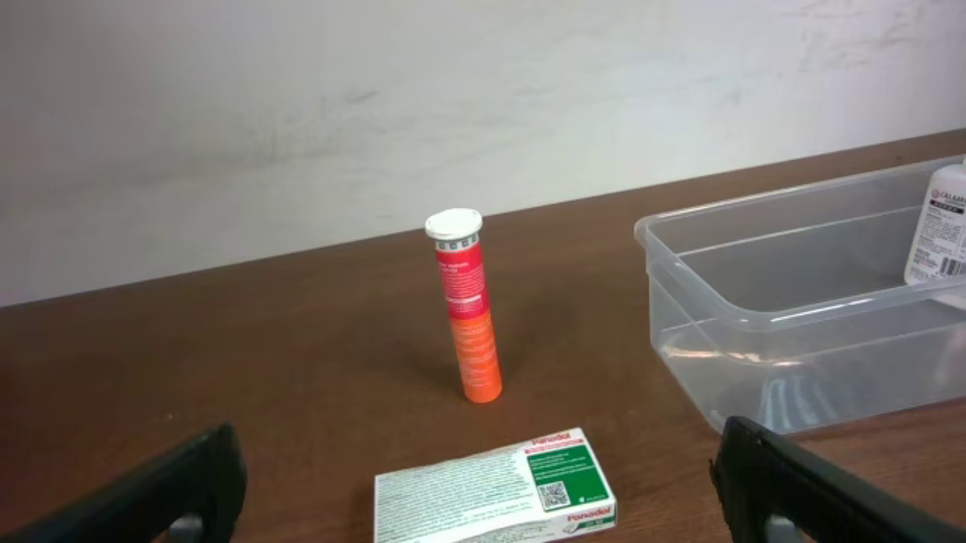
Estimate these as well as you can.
### On which side of the white bottle near column 938, row 254, left or right as the camera sees it, should a brace go so it doesn't tip when the gripper pushes it sideways?
Right

### If the box near column 803, row 344 were slid sideways to the farther side edge of the photo, which edge would it reach, right or left?
Left

### If this photo were printed on thin paper and viewed from the printed side, on which side would the white bottle near column 938, row 254 be: right or left?
Right

